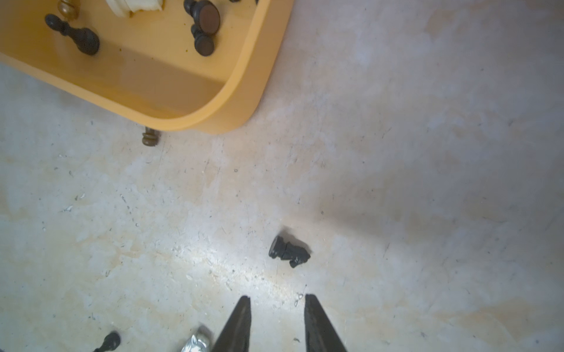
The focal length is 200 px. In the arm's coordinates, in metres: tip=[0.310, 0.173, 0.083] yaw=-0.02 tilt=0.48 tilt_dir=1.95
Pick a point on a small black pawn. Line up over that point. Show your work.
Small black pawn: at (85, 38)
Going straight down, the gripper lands at: (295, 251)
Offset right in the picture ≈ -0.191 m
Offset up in the picture ≈ 0.171 m
Picture right, in the arm's axes = (cos(yaw), sin(yaw)) = (cos(-0.02), sin(-0.02)) = (1.000, -0.020)
Picture up, in the arm's axes = (-sin(yaw), cos(yaw)) = (0.020, 1.000)
Move = offset right × picture right + offset up × picture up = -0.191 × (1.000, -0.020) + 0.171 × (0.020, 1.000) = (-0.188, 0.175) m
Target = tip + move = (0.310, 0.173) + (-0.188, 0.175) = (0.122, 0.348) m
Distance to move = √((-0.188)² + 0.175²) = 0.257 m
Lined up before moving (within 0.02 m)? 0.257 ≥ 0.02, so no
